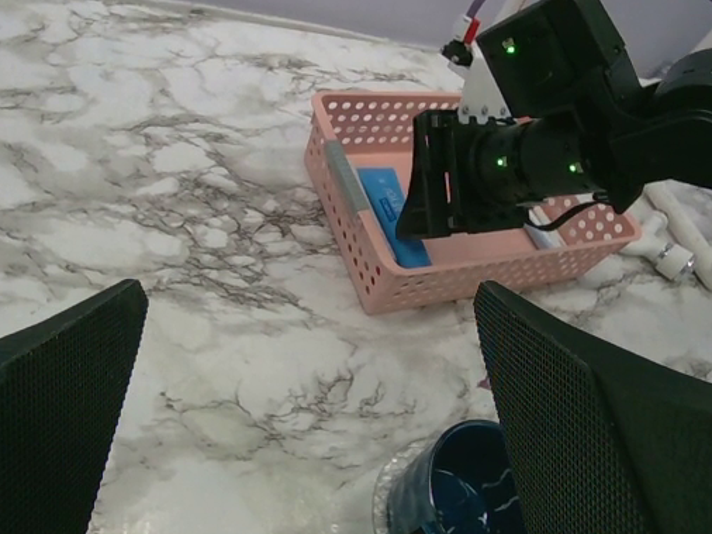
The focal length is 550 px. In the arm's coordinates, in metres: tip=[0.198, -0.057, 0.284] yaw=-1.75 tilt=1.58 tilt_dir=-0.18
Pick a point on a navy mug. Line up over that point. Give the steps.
Navy mug: pixel (452, 499)
Where the gripper would land: (200, 524)
Offset right in the image ≈ 0.175 m
Offset up in the image ≈ 0.025 m
Image right, in the arm's axes = (cos(yaw), sin(yaw)) = (cos(-1.75), sin(-1.75)) = (-0.178, -0.984)
Image up, in the arm's axes = (-sin(yaw), cos(yaw)) = (0.984, -0.178)
Move = offset right * image right + offset up * image up = 0.175 * (-0.178, -0.984) + 0.025 * (0.984, -0.178) = (-0.007, -0.177) m
New position = tip + move = (0.198, -0.057) + (-0.007, -0.177) = (0.191, -0.234) m
Distance to move = sqrt((-0.007)^2 + (-0.177)^2) = 0.177 m
Already lined up (within 0.02 m)? 0.177 >= 0.02, so no
